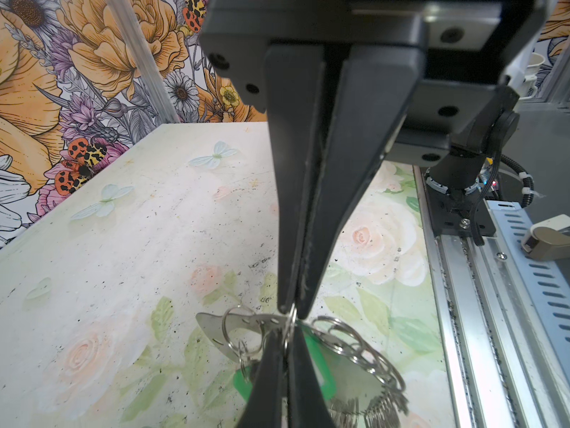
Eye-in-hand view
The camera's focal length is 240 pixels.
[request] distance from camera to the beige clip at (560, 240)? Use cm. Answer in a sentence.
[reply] From the viewpoint of this photo, the beige clip at (560, 240) is 26.4 centimetres away.
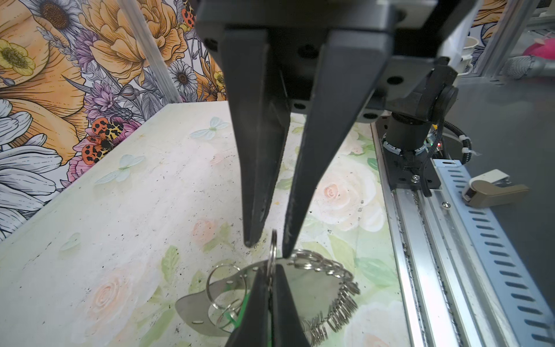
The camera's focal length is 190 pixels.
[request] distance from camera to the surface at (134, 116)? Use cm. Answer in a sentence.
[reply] From the viewpoint of this photo, the surface at (134, 116) is 69.9 centimetres away.
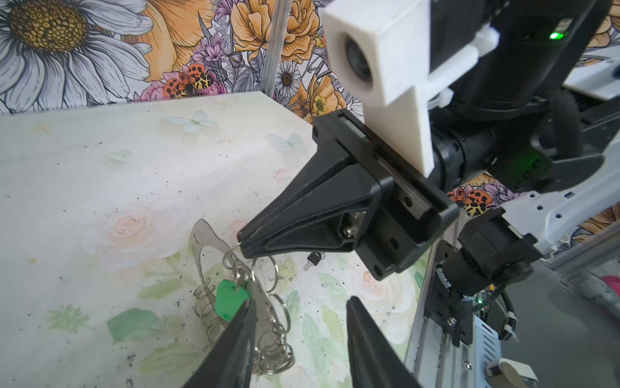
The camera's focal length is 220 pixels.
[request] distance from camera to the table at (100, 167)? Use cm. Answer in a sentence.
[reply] From the viewpoint of this photo, the table at (100, 167) is 36.1 centimetres away.
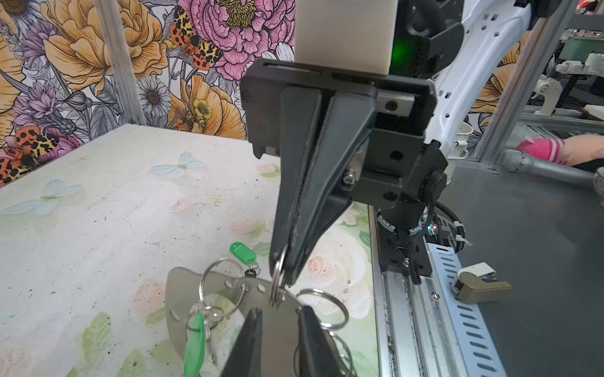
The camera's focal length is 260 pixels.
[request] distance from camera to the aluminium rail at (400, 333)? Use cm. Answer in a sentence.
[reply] From the viewpoint of this photo, the aluminium rail at (400, 333) is 32.6 centimetres away.
